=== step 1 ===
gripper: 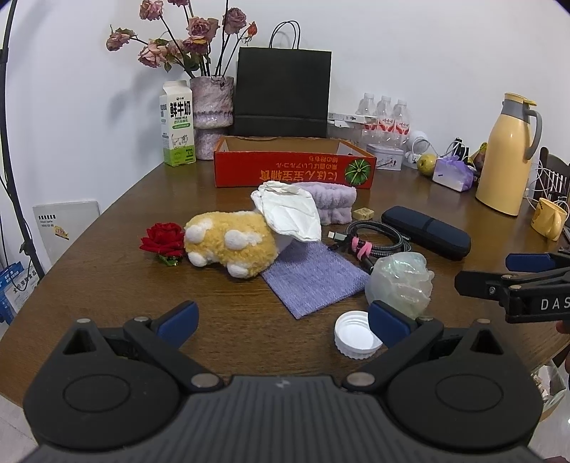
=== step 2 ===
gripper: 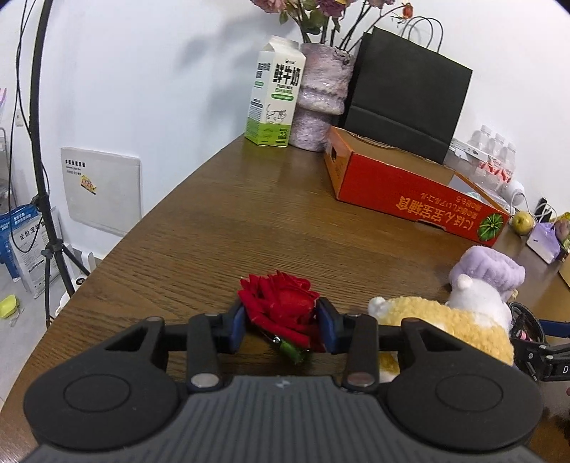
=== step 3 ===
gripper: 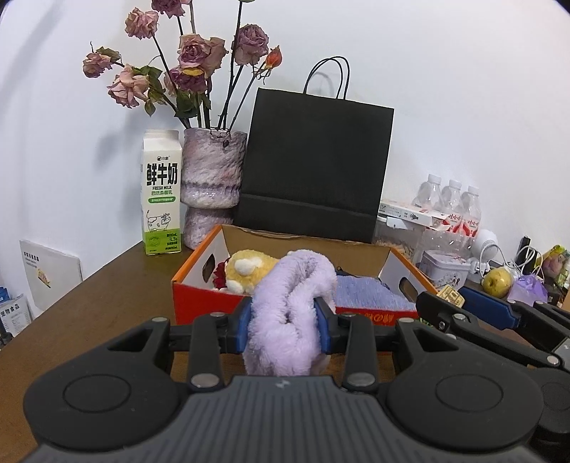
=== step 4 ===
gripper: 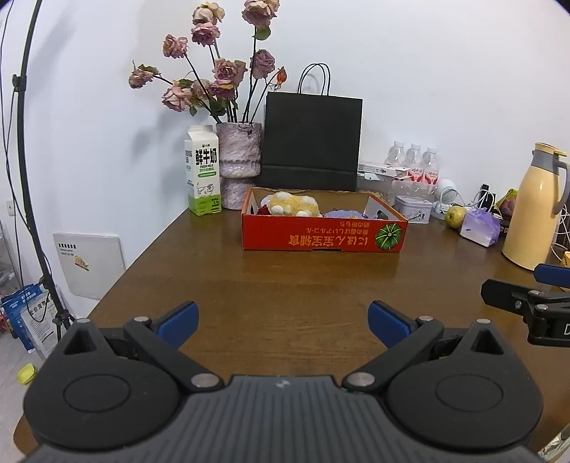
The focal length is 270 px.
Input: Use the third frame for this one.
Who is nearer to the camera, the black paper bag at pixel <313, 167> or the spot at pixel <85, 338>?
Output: The spot at pixel <85, 338>
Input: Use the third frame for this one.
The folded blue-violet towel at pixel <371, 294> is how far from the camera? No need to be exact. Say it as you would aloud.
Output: Thirty-four centimetres
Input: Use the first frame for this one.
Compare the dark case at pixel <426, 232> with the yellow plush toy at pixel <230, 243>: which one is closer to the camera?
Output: The yellow plush toy
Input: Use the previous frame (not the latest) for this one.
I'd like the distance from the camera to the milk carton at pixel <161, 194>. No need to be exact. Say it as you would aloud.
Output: Forty-four centimetres
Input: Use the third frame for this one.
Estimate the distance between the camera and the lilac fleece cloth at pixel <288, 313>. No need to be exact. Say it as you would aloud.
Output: Thirteen centimetres
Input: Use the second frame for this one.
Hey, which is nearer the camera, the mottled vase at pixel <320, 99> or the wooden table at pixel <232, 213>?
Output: The wooden table
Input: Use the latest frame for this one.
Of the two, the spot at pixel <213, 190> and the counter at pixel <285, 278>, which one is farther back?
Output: The spot at pixel <213, 190>
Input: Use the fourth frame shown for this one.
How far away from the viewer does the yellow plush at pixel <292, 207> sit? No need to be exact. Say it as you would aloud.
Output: Fifty-two centimetres
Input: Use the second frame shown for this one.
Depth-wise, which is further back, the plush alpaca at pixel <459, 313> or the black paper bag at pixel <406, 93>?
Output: The black paper bag
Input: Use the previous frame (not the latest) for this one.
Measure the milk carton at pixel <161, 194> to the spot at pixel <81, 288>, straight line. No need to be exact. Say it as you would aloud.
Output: Twenty-two centimetres
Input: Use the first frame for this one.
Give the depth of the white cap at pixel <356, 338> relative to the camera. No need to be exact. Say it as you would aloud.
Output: Eighteen centimetres
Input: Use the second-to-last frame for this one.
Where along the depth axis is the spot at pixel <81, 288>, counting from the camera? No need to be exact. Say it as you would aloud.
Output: Thirty-one centimetres
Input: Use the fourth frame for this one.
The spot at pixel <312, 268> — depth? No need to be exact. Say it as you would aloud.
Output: Forty-five centimetres
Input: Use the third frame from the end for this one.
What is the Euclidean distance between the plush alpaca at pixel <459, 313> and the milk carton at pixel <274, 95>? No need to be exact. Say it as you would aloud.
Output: Forty-eight centimetres
